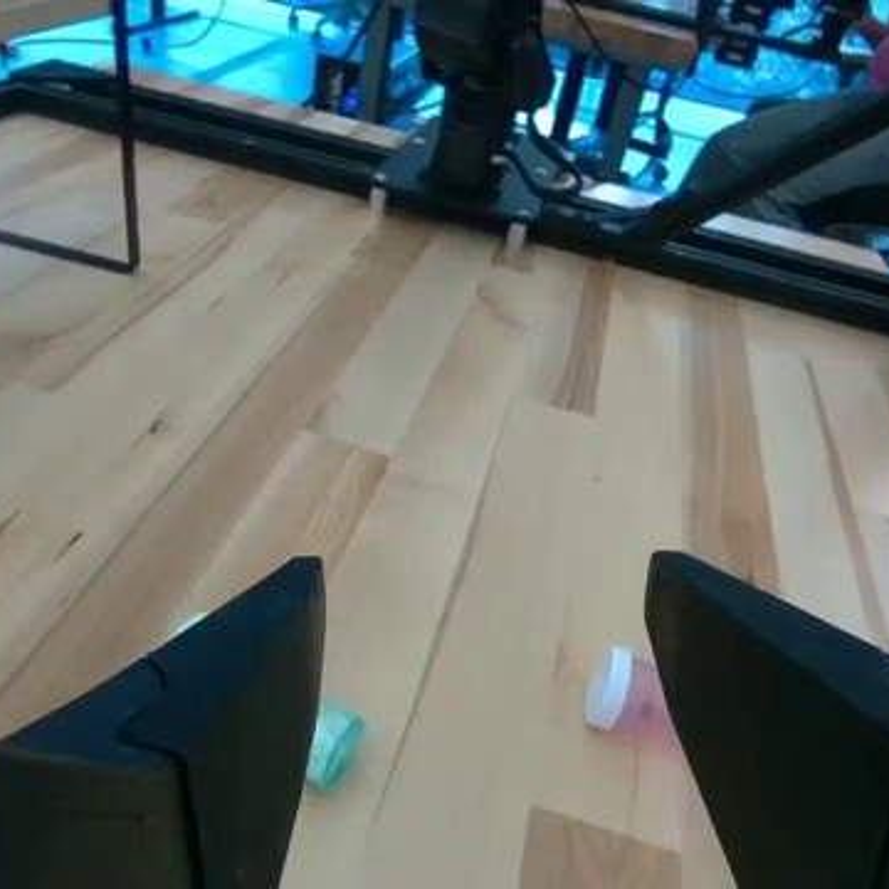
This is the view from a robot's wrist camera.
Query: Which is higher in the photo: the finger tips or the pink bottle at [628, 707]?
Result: In the photo, the finger tips appear higher than the pink bottle at [628, 707].
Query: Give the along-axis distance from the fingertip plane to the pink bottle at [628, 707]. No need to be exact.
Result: Around 133 millimeters to go.
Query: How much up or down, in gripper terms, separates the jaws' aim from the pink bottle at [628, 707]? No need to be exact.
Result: Go 122 millimeters down.
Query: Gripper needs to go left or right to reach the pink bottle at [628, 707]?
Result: Right, that's it.
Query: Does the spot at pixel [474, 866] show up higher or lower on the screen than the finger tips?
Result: In the 2D image, the spot at pixel [474, 866] appears lower than the finger tips.
